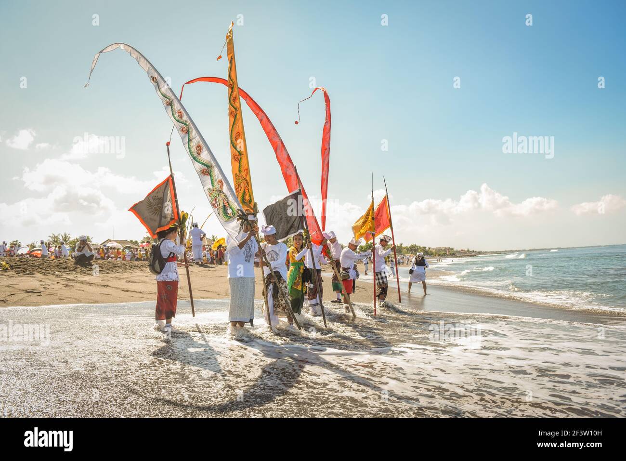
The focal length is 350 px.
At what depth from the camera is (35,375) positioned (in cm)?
370

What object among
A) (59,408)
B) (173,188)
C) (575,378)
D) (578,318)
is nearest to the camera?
(59,408)

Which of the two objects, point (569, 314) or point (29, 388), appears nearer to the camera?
point (29, 388)

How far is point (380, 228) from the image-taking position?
10453mm

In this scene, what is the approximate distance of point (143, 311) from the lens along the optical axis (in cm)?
862

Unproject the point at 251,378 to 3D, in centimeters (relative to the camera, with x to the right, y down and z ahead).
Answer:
(-68, 164, 388)

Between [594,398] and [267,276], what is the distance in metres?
5.01

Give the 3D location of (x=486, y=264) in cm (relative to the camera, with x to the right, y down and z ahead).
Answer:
(2761, 536, 5578)

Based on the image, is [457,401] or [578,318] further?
[578,318]

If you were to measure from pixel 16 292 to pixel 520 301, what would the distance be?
16889 mm

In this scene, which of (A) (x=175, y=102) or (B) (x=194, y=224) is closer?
(A) (x=175, y=102)

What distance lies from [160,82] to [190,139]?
1.36 meters

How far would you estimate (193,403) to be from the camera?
10.4 ft

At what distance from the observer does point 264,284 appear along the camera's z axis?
6.53m

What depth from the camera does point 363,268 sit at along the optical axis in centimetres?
3997

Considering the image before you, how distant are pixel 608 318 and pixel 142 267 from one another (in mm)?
19681

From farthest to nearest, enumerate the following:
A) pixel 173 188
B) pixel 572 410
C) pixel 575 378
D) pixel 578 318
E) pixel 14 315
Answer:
pixel 578 318
pixel 14 315
pixel 173 188
pixel 575 378
pixel 572 410

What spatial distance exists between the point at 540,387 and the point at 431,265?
2387 inches

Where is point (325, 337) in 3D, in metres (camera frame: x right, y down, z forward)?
(0.23, 1.98, 6.50)

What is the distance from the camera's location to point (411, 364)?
481 cm

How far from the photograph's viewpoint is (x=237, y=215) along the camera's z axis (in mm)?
5945

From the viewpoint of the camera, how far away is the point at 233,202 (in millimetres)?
5879
